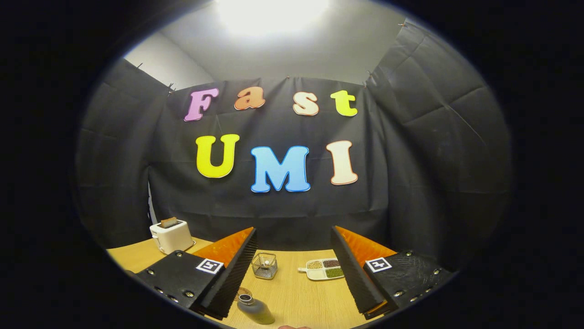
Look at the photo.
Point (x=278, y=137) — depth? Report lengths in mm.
862 mm
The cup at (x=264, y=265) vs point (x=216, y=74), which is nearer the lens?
The cup at (x=264, y=265)
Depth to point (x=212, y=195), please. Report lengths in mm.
794 mm
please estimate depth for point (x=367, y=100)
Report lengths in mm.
904 mm
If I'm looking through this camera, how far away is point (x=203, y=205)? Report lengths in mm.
781 mm
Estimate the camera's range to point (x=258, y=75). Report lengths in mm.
1111 mm
